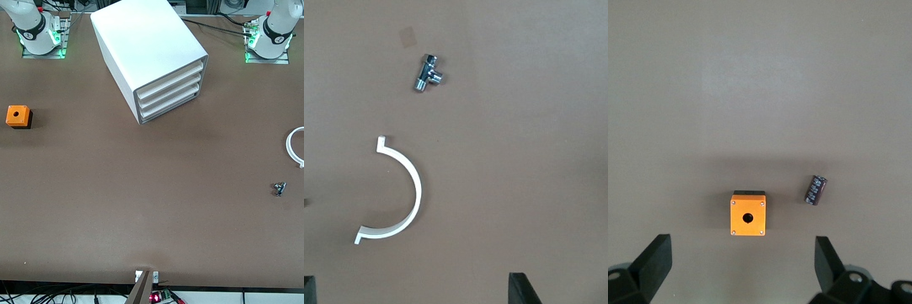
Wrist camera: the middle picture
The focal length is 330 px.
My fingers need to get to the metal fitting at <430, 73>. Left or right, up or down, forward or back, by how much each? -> 2 millimeters right; 166 millimeters up; 374 millimeters forward
